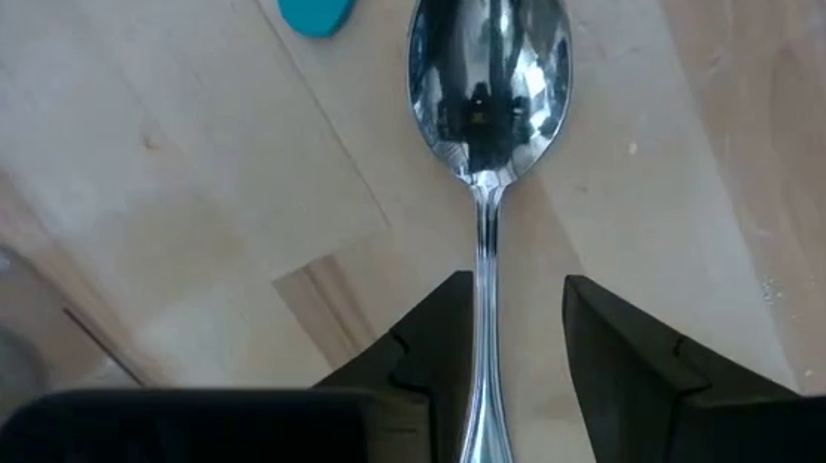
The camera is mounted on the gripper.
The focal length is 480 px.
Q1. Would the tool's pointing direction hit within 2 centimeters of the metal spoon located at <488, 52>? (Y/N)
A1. N.

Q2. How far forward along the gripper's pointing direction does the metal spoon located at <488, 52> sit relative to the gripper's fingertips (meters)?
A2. 0.015 meters.

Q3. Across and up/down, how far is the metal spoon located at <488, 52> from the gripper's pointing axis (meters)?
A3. Left 0.008 meters and up 0.051 meters.

